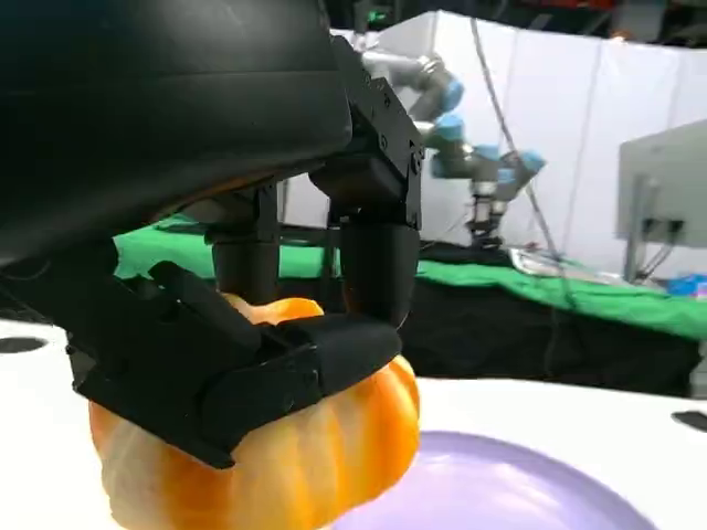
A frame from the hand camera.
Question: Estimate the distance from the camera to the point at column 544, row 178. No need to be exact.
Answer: roughly 7 ft

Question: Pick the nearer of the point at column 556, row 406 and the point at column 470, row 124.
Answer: the point at column 556, row 406

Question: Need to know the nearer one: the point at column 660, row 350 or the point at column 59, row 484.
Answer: the point at column 59, row 484

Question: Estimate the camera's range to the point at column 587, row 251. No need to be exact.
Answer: roughly 7 ft

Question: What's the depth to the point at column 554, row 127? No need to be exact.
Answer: roughly 7 ft

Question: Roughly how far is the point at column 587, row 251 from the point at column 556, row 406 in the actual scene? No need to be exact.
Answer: roughly 6 ft

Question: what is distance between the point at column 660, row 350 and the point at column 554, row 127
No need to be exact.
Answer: roughly 5 ft

